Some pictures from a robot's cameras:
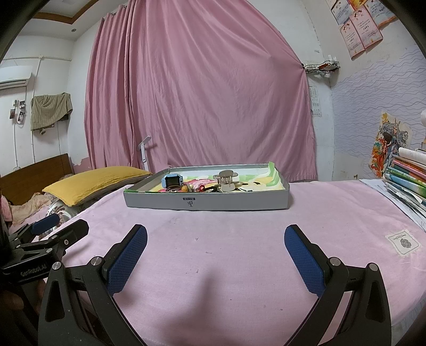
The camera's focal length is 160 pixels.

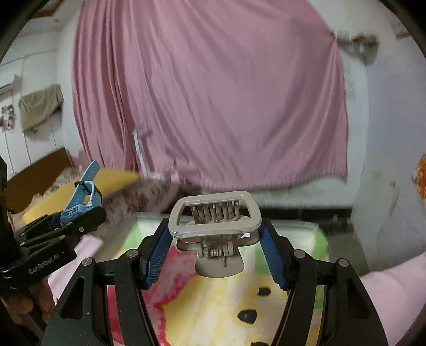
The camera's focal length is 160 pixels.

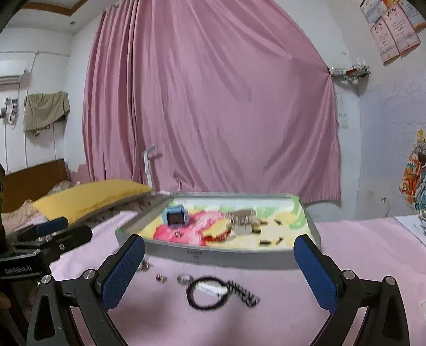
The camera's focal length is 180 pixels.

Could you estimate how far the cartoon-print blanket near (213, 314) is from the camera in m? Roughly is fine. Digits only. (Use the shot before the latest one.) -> 0.14
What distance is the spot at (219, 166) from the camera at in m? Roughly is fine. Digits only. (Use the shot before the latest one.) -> 1.16
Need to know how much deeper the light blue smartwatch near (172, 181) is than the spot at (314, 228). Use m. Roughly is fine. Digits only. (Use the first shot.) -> 0.20
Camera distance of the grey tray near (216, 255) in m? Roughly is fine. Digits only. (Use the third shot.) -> 0.23
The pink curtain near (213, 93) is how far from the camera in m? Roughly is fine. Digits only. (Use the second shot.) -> 0.94
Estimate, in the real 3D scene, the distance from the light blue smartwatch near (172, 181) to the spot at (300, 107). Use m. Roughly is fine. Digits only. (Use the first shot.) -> 1.20
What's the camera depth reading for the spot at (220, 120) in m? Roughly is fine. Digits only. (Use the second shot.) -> 1.02
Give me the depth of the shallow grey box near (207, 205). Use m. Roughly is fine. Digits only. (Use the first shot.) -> 0.29
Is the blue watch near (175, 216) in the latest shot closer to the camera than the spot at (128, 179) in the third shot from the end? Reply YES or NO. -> YES
